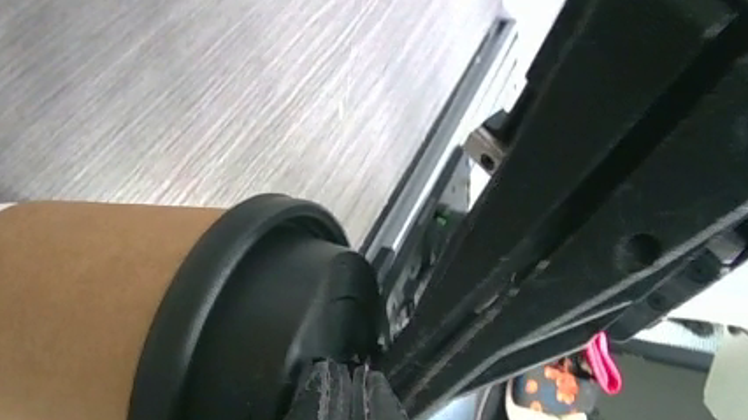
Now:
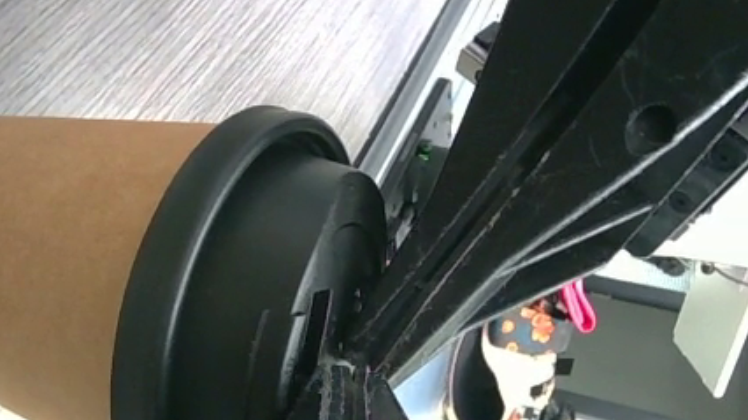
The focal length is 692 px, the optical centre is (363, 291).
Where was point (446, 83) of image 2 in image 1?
[463, 151]
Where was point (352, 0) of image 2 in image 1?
[369, 78]
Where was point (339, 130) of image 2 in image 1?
[356, 199]
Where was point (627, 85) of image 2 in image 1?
moved
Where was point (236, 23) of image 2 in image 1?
[260, 103]
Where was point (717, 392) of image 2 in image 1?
out of view
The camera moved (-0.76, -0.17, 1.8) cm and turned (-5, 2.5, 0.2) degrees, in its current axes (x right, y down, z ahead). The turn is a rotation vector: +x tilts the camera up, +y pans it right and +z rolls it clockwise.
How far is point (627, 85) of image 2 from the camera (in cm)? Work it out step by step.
In image 1: it moved, so can't triangulate
Estimated depth ≈ 12.6 cm
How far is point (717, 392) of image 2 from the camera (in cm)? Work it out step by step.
In image 1: out of view, so can't triangulate
Estimated depth ≈ 111.8 cm
